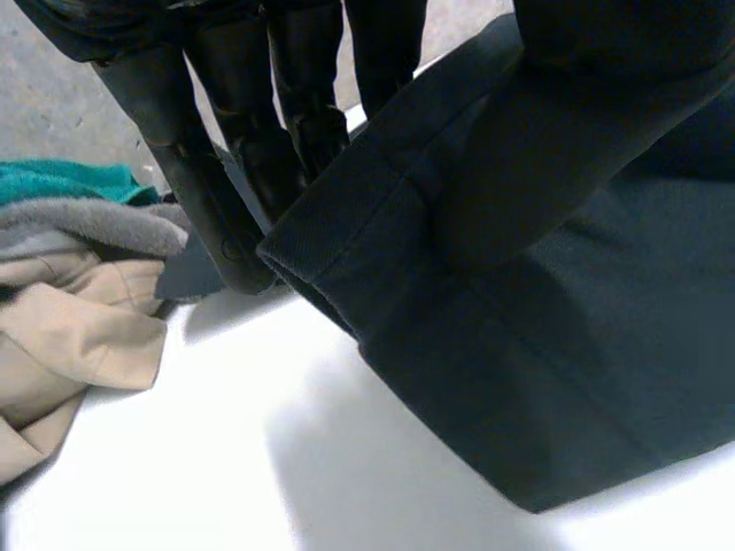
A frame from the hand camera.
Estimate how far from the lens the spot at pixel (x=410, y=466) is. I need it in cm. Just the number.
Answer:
17.1
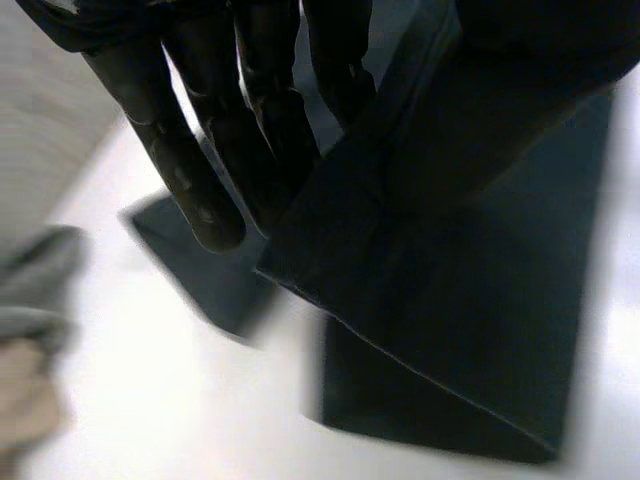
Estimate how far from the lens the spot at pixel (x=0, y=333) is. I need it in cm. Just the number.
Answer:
36.7
